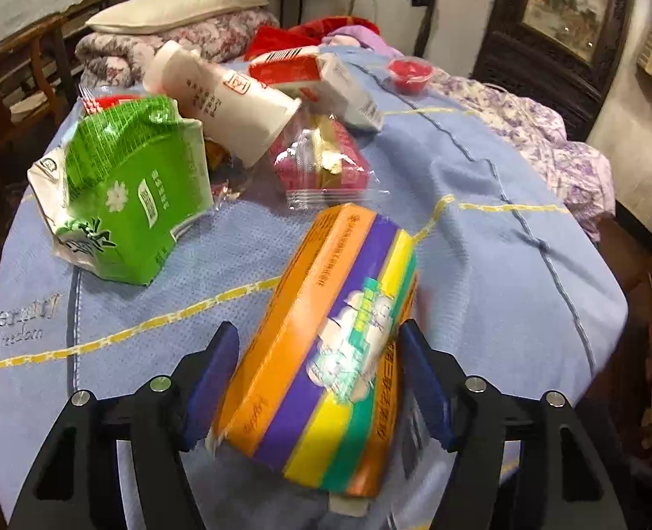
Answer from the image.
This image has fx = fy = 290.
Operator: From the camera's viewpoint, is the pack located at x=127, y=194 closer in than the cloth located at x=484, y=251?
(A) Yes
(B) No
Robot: A
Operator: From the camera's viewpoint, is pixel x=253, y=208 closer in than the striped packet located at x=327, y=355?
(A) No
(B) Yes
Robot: A
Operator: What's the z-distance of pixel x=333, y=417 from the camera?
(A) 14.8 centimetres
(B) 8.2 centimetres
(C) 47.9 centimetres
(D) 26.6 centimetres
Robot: B
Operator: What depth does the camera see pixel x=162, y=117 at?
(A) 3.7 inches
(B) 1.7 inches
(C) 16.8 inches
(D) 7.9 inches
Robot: A
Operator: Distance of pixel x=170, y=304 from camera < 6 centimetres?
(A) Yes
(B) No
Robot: B
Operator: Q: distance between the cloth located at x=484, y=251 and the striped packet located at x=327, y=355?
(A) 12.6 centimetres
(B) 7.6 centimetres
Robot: A
